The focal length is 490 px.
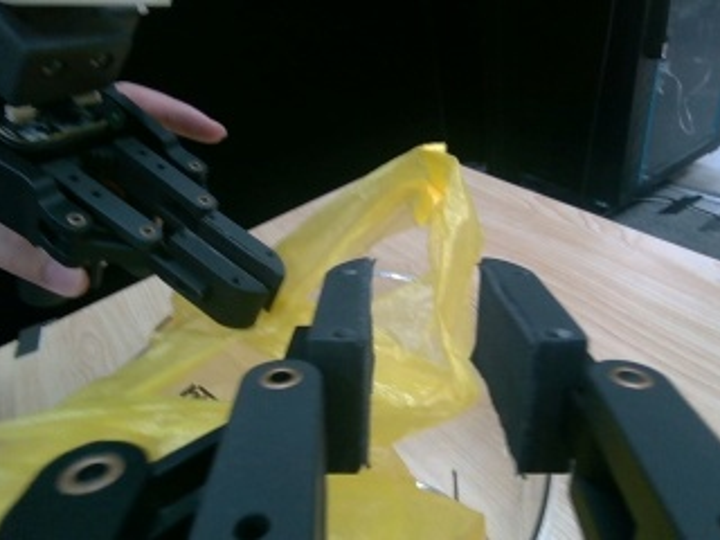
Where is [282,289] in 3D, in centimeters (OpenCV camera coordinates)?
(-3.0, 0.7, 19.2)

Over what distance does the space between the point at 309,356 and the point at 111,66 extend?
196 mm

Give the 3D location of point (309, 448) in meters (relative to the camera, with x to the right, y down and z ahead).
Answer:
(-0.006, 0.020, 0.056)

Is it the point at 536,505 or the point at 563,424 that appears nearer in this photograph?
the point at 563,424

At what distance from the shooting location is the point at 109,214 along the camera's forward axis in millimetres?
182

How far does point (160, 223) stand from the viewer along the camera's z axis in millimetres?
218

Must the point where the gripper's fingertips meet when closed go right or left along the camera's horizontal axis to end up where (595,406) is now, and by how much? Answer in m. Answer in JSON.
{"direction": "right", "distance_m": 0.017}

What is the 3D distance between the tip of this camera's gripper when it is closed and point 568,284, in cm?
35.0

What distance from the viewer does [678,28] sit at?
1258 millimetres

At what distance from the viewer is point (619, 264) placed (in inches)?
16.73

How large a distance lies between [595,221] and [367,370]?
47.8 cm

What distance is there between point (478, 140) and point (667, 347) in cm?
132.5

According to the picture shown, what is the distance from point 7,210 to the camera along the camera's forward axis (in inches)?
7.01

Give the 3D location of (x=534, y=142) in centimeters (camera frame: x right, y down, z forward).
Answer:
(52.9, -38.5, 145.2)

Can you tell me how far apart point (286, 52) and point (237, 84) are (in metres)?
0.141

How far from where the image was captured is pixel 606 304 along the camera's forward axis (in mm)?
390

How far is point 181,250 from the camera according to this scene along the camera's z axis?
0.185 metres

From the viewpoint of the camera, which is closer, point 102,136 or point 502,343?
point 502,343

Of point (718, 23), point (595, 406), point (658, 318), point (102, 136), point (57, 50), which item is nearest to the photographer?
point (595, 406)

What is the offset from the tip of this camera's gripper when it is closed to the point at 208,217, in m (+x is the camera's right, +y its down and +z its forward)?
(-0.078, -0.028, 0.095)

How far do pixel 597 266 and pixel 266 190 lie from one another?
36.50 inches

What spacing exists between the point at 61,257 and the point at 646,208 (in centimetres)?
175.3

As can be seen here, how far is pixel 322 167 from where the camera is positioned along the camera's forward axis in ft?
4.272

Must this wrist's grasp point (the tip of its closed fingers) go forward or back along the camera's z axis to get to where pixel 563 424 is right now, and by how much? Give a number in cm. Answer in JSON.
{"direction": "back", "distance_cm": 3.6}

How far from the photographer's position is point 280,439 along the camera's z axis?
2.27 inches

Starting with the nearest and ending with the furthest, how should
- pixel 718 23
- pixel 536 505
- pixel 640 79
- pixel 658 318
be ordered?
pixel 536 505
pixel 658 318
pixel 640 79
pixel 718 23

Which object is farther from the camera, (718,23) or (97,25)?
(718,23)
